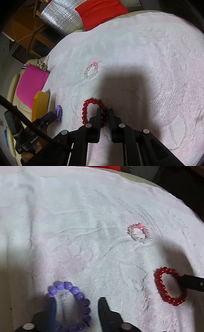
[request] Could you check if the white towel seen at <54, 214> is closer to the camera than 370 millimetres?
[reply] yep
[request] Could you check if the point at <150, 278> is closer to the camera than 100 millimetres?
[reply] nope
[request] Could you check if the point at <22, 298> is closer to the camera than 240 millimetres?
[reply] yep
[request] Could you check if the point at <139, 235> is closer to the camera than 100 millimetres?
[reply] nope
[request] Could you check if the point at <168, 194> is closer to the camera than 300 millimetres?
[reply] nope
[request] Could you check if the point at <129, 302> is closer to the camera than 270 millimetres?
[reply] yep
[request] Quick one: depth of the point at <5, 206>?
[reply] 220 millimetres
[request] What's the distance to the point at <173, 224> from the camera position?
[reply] 326 millimetres
